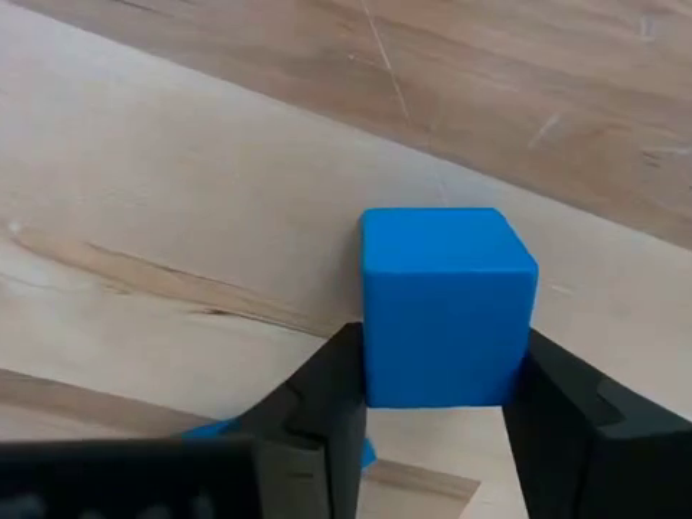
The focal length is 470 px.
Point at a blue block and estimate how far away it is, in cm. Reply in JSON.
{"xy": [450, 267], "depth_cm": 7.8}
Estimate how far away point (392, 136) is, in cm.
9.5
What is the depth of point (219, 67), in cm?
8.8
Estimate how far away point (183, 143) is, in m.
0.095
